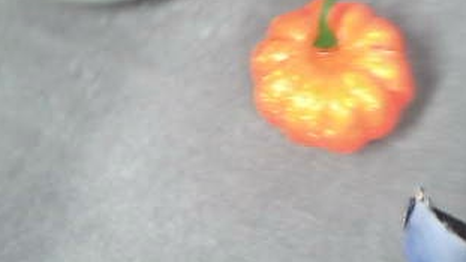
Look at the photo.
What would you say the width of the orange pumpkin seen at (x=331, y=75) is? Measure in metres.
Around 0.080 m.
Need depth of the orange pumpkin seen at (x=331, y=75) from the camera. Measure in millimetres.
Around 336 mm.
